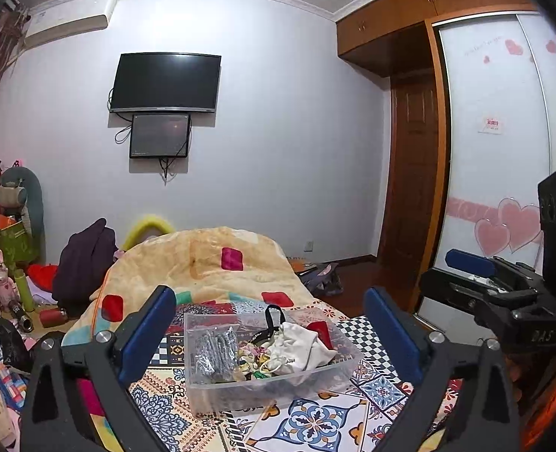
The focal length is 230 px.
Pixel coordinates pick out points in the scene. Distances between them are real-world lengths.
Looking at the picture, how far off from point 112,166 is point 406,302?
2432mm

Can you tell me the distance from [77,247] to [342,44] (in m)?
2.44

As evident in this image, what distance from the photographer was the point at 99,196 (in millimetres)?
1231

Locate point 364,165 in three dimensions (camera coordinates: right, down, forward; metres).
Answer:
(0.844, -0.588, 2.102)

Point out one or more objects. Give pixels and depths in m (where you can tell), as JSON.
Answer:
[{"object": "black strap", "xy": [270, 315], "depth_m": 0.392}, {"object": "TV", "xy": [166, 83], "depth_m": 1.175}, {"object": "dark garment", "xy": [85, 261], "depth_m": 0.622}, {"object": "clear bag", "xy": [216, 351]}, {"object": "white cloth pouch", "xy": [303, 347], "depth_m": 0.304}, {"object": "clear plastic bin", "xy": [341, 369]}]

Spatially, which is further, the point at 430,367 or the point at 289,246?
the point at 289,246

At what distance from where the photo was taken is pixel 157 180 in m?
1.39

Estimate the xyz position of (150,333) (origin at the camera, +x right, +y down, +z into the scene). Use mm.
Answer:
(-55, 47, 83)

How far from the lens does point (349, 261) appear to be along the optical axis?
91.08 inches

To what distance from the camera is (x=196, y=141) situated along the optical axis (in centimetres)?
143.6

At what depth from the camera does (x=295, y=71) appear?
158.3cm

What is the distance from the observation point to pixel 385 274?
2.15 metres

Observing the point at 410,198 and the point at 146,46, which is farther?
the point at 410,198

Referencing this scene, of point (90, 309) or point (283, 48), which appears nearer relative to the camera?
point (90, 309)

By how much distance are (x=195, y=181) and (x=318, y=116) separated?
111.8cm

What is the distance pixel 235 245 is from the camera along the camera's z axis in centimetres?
88.6

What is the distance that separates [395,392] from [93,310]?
2.608 feet

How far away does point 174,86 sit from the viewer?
1.20 meters
